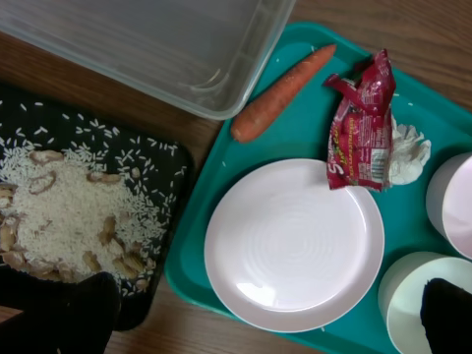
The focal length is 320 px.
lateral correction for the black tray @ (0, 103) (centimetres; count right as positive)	-24.3
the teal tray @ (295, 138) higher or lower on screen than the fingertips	higher
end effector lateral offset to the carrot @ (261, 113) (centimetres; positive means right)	-0.9
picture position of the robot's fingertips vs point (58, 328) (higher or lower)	higher
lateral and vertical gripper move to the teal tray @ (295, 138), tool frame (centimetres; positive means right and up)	[2.6, -3.6]
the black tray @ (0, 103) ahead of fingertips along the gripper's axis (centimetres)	21.3
